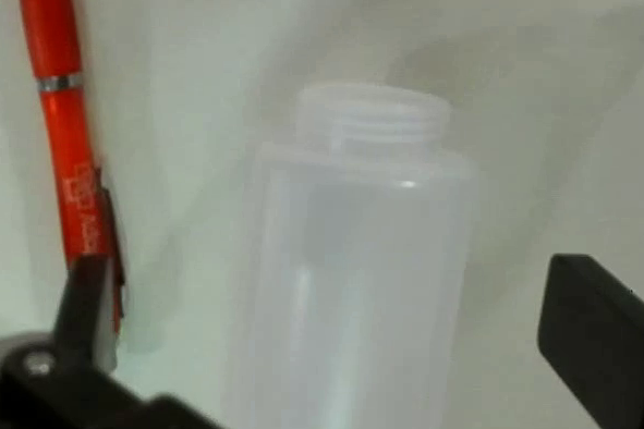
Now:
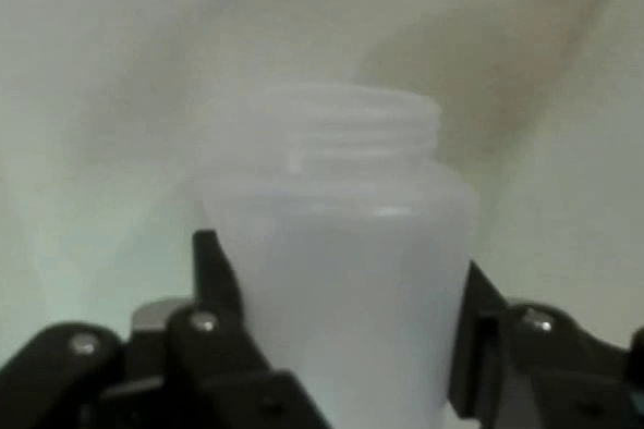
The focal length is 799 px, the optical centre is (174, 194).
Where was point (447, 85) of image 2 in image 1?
[519, 106]
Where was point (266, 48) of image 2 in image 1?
[375, 68]
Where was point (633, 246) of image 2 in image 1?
out of view
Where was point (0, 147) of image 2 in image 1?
[159, 135]
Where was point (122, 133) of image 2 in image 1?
[255, 129]
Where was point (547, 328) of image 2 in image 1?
on the gripper
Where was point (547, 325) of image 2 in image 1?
on the gripper
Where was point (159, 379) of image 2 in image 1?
on the gripper
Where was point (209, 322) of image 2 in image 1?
on the gripper
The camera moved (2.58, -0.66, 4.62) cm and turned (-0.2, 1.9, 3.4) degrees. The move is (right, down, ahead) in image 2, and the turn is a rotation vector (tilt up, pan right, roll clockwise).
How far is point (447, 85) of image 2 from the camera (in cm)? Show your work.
Match in image 1: (519, 106)
Lens distortion: small
With the camera's turn undone = (519, 106) rotated by (0.2, -1.9, -3.4) degrees = (482, 85)
Parallax in x = 482 - 447 = 35 px
Pixels from centre = 482 - 174 = 308 px
Depth = (focal length * move right - pixels from centre * move ahead) / parallax = (799 * 2.58 - 308 * 4.62) / 35 = (2061.42 - 1422.96) / 35 = 638.46 / 35 = 18.2 cm
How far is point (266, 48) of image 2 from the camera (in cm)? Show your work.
Match in image 1: (375, 68)
Lens distortion: small
With the camera's turn undone = (375, 68) rotated by (0.2, -1.9, -3.4) degrees = (339, 55)
Parallax in x = 339 - 266 = 73 px
Pixels from centre = 339 - 174 = 165 px
Depth = (focal length * move right - pixels from centre * move ahead) / parallax = (799 * 2.58 - 165 * 4.62) / 73 = (2061.42 - 762.3) / 73 = 1299.12 / 73 = 17.8 cm
